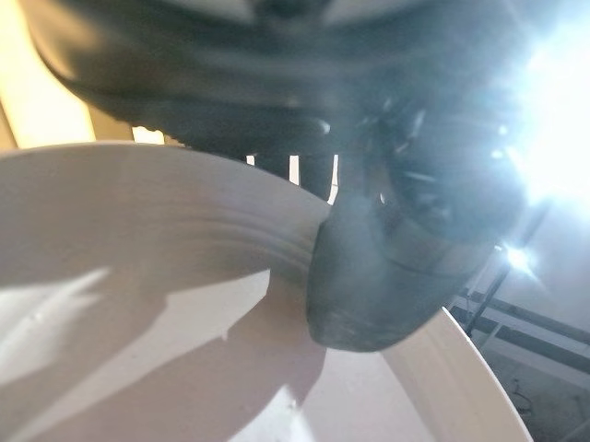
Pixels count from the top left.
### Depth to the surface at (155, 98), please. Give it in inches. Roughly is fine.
2 in

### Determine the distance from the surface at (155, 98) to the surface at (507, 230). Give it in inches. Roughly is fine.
3 in

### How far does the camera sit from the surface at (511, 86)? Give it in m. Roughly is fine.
0.05 m

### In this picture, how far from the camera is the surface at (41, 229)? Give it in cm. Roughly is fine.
5 cm

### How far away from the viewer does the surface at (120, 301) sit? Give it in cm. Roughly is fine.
6 cm

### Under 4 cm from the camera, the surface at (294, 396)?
Nope

